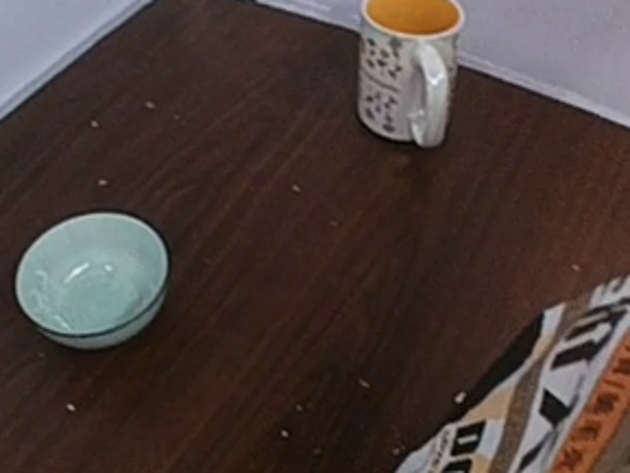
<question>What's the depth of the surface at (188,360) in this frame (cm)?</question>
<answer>51.7 cm, roughly.</answer>
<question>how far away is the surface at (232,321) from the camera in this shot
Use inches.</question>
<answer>About 21.2 in from the camera.</answer>
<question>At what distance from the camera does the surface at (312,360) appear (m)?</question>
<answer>Maybe 0.519 m.</answer>
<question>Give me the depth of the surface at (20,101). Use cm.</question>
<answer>The camera is 72.0 cm from the surface at (20,101).</answer>
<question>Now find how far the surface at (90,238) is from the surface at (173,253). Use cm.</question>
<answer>Around 7.6 cm.</answer>
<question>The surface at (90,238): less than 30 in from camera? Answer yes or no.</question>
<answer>yes</answer>
